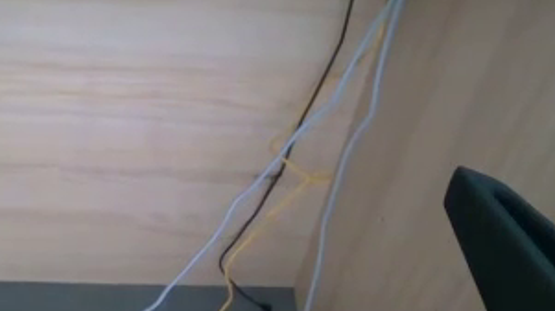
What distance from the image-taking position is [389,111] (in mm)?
849

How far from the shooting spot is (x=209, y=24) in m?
0.838

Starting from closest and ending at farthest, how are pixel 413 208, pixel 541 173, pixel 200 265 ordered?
pixel 541 173
pixel 413 208
pixel 200 265

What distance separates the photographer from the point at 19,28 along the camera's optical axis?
2.599 feet

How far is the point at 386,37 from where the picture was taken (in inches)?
33.78

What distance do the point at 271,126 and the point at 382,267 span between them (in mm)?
270

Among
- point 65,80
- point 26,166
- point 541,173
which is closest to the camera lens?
point 541,173

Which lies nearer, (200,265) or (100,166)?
(100,166)

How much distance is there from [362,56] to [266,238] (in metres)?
0.400

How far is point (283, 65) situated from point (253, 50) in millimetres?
50

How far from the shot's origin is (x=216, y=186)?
103.3 cm

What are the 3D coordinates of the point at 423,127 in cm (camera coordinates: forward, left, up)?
(76.4, -16.1, 2.7)

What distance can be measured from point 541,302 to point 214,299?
110.9 centimetres

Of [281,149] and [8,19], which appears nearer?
[8,19]

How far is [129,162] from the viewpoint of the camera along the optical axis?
970mm

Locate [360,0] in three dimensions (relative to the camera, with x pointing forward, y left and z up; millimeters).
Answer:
(838, -97, 191)

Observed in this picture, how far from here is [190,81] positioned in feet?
2.925

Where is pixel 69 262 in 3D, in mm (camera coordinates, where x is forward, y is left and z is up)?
(1103, 391, -202)

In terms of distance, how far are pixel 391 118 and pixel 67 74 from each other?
44.0cm

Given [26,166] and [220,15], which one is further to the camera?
[26,166]

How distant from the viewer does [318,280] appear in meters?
1.095

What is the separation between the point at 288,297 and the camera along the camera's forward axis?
1210 millimetres

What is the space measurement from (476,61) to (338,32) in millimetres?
248
